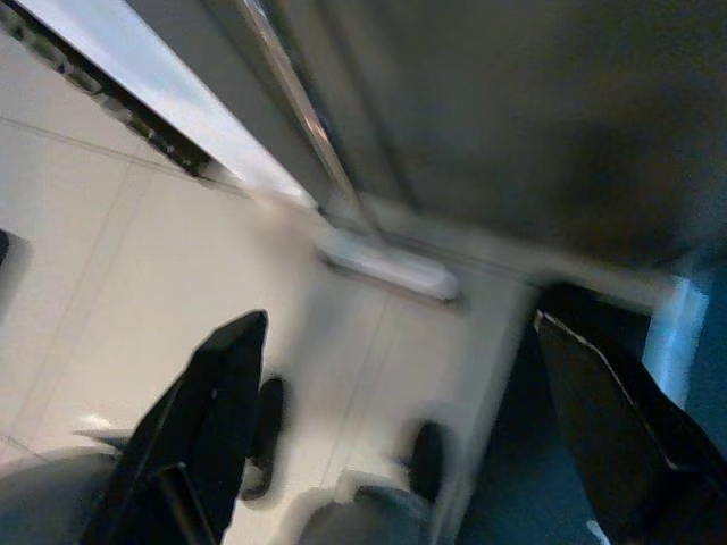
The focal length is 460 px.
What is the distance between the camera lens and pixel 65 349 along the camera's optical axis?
0.791 metres

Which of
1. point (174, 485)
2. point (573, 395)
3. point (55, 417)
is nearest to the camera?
point (174, 485)

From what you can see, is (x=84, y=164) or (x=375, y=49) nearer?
(x=375, y=49)

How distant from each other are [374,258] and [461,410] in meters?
0.248

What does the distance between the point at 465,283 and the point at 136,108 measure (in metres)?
0.507

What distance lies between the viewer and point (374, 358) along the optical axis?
2.199 feet

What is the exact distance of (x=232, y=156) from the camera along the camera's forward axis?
588mm

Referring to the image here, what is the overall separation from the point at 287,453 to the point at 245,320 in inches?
24.64

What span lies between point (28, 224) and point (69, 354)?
269 mm

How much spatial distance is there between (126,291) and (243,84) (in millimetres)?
513

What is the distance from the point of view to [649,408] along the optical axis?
0.073m

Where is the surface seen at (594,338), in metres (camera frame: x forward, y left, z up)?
(0.089, -0.044, -0.014)

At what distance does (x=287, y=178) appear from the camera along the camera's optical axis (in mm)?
603

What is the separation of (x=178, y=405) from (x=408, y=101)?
1.122 feet

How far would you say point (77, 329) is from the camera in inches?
31.22

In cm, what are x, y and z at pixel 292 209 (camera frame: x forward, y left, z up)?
(73.1, 11.3, 8.9)

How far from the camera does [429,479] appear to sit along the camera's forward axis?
617 millimetres

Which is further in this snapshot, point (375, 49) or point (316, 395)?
point (316, 395)

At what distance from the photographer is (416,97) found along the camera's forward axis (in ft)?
1.181

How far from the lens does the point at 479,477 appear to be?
0.600 meters

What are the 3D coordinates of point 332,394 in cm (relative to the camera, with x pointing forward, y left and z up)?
(67.6, 4.7, -18.8)

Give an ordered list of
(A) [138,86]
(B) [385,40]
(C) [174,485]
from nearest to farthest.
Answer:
(C) [174,485], (B) [385,40], (A) [138,86]

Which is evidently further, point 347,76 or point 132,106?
point 132,106
